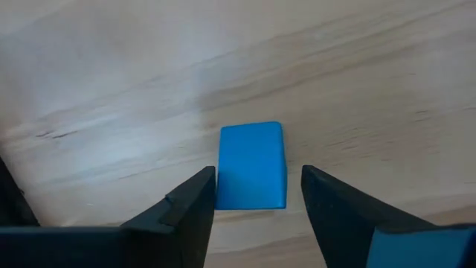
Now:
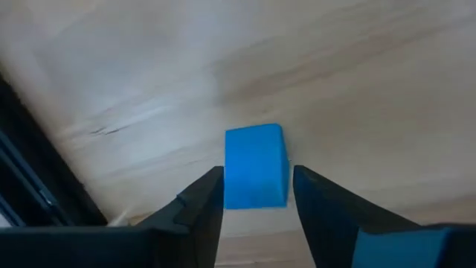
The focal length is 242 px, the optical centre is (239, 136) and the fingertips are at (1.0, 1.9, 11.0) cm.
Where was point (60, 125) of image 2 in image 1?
[3, 126]
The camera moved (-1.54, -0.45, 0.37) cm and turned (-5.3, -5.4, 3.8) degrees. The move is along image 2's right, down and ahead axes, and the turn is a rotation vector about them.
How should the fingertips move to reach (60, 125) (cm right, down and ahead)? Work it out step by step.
In image 1: (3, 126)
Lens distortion: small
Corrected for the turn = (3, 126) rotated by (5.3, 5.4, -3.8) degrees = (42, 119)
Disparity in x = 42 − 60 = -18 px
Pixels from centre = 42 − 239 = -197 px
Depth = (focal length × move right − pixels from centre × move ahead) / disparity = (242 × (-1.54) − (-197) × 0.37) / (-18) = (-372.68 − (-72.89)) / (-18) = -299.79 / (-18) = 16.7 cm
Right of the camera ≈ -12.5 cm
Down from the camera ≈ -0.8 cm
From the fingertips = (right, down, depth) − fingertips = (-12.5, -0.8, 16.7) − (1.0, 1.9, 11.0) = (-13.5, -2.7, 5.7) cm
Is that point where the fingertips would close? no
